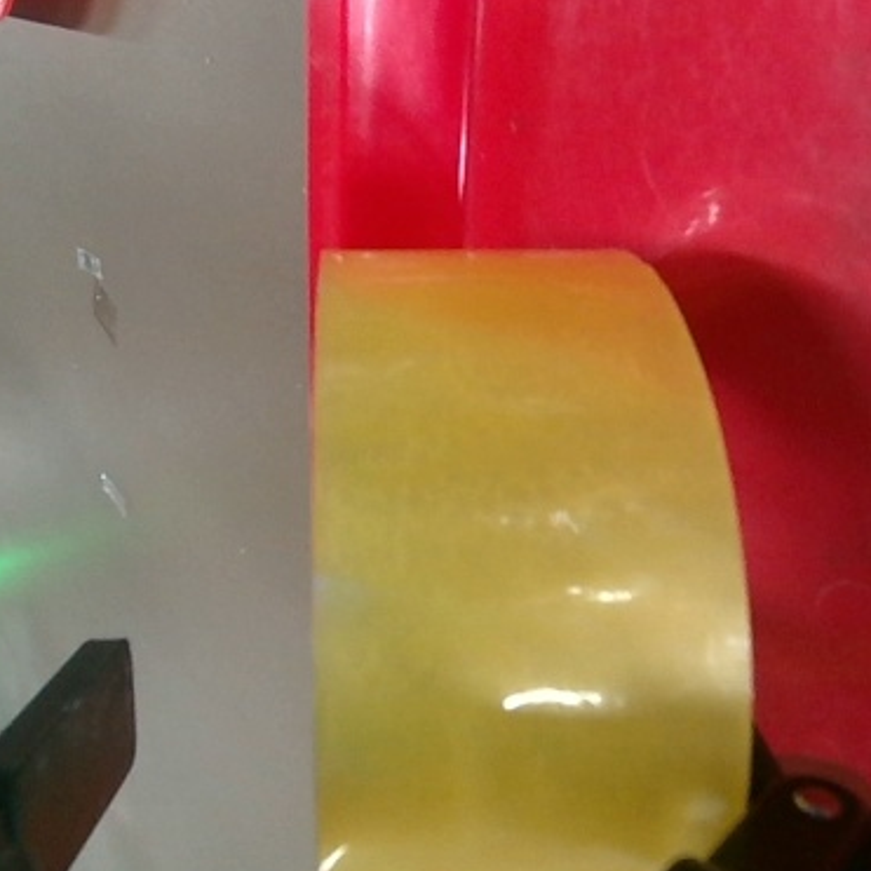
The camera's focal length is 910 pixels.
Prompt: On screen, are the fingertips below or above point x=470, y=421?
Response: Below.

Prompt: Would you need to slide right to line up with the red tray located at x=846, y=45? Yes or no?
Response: Yes.

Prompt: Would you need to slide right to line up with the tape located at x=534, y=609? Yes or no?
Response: Yes.

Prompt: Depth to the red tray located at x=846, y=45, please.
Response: 138 millimetres.

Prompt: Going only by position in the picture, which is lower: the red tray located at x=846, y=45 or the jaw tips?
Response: The jaw tips.

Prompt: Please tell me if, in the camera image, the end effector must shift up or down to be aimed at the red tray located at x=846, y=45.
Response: Up.

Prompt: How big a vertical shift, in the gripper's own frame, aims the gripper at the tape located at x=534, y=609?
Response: 34 millimetres up.

